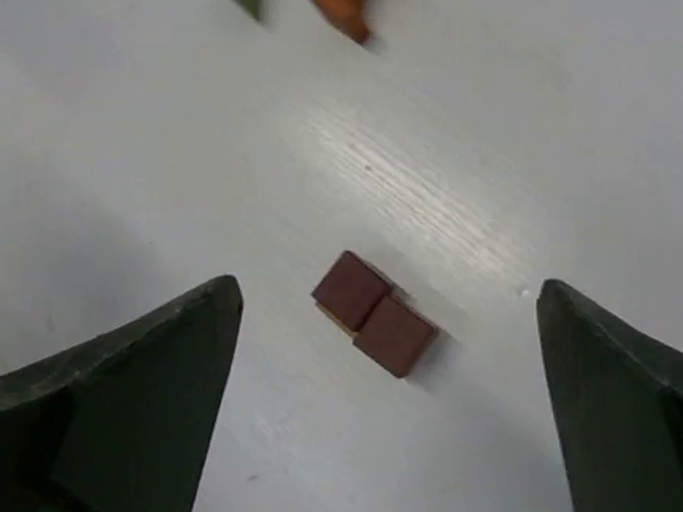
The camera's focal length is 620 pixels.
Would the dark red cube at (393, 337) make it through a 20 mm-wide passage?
No

